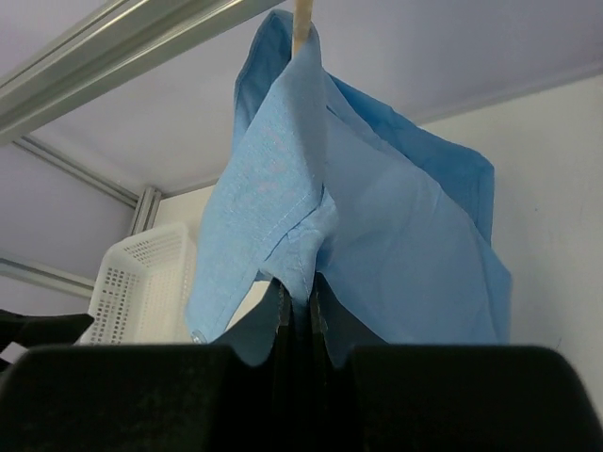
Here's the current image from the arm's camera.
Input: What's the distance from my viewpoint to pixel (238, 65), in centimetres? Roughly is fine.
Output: 62 centimetres
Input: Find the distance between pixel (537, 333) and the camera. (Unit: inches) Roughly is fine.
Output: 18 inches
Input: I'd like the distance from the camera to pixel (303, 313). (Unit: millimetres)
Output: 112 millimetres
